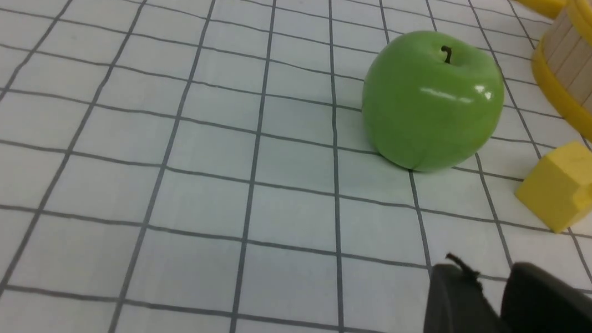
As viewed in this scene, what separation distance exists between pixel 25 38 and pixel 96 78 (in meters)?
0.059

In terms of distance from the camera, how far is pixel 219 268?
234 mm

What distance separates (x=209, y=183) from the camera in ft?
0.882

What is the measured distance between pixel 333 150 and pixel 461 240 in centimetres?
9.0

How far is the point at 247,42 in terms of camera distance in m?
0.372

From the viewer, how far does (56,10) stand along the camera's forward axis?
35.0 centimetres

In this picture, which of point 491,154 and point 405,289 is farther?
point 491,154

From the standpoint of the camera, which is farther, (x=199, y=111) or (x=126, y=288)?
(x=199, y=111)

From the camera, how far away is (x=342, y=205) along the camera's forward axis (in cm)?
27.9

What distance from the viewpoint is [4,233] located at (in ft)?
0.735

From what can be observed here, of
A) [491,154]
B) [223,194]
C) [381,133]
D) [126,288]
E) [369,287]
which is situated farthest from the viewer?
[491,154]

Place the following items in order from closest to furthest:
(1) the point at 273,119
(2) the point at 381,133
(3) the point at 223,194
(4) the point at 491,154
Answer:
(3) the point at 223,194 < (2) the point at 381,133 < (1) the point at 273,119 < (4) the point at 491,154

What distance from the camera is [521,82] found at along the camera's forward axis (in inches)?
16.47

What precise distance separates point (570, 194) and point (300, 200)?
15.3 cm

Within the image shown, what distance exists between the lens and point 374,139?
0.991ft

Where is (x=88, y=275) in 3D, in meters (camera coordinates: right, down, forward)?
(-0.091, 0.048, 0.218)

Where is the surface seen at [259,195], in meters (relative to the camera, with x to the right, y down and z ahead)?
(-0.020, 0.016, 0.271)

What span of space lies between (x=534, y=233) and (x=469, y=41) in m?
0.214

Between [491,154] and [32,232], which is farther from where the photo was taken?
[491,154]

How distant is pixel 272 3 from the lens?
42.3 cm

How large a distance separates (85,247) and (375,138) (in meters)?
0.169

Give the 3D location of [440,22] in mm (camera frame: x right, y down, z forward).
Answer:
(133, -132, 466)

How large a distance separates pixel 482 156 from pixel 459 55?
0.280 ft
